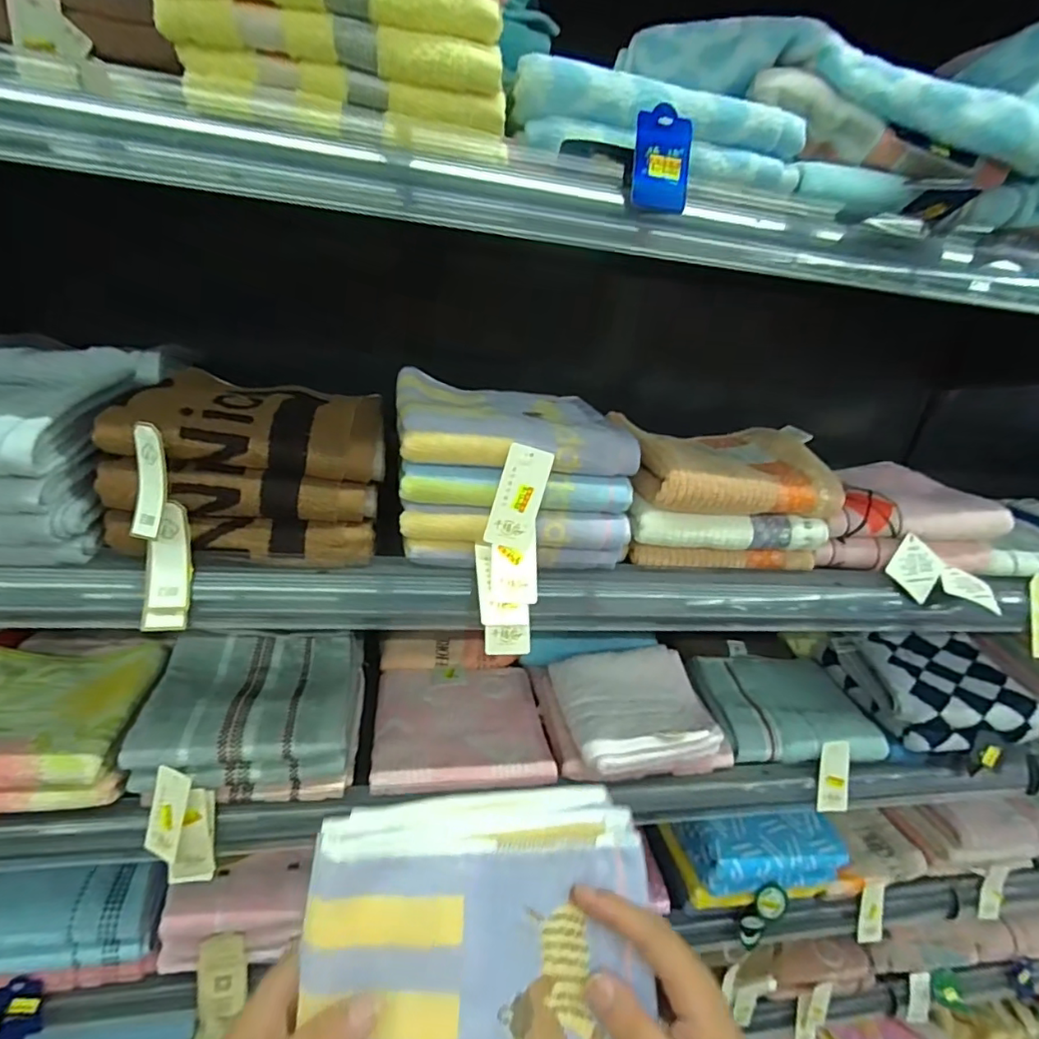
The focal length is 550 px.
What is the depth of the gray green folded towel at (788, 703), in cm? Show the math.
Opposite edges: (688, 663), (889, 752)
Actual size ≈ 27.2 cm
Size in the image = √((889 - 688)² + (752 - 663)²) = 220 px
Distance = focal length · actual size / size in the image = 550 · 27.2 / 220 = 68.0 cm
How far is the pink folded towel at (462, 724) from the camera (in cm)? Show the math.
Opposite edges: (368, 776), (558, 771)
Actual size ≈ 21.0 cm
Size in the image = √((558 - 368)² + (776 - 771)²) = 190 px
Distance = focal length · actual size / size in the image = 550 · 21.0 / 190 = 60.8 cm
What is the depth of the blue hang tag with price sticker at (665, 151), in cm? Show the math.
Opposite edges: (667, 103), (655, 213)
Actual size ≈ 6.9 cm
Size in the image = √((667 - 655)² + (213 - 103)²) = 111 px
Distance = focal length · actual size / size in the image = 550 · 6.9 / 111 = 34.2 cm
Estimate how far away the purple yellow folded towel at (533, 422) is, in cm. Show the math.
Opposite edges: (396, 423), (636, 440)
Actual size ≈ 21.3 cm
Size in the image = √((636 - 396)² + (440 - 423)²) = 241 px
Distance = focal length · actual size / size in the image = 550 · 21.3 / 241 = 48.6 cm
